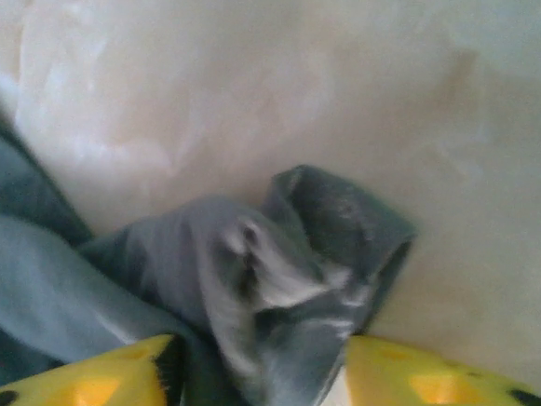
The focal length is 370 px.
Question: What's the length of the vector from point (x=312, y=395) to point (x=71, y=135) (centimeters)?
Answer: 11.3 cm

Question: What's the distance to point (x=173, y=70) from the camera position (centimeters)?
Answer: 9.7 cm

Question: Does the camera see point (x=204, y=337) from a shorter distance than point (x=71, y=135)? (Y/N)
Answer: Y

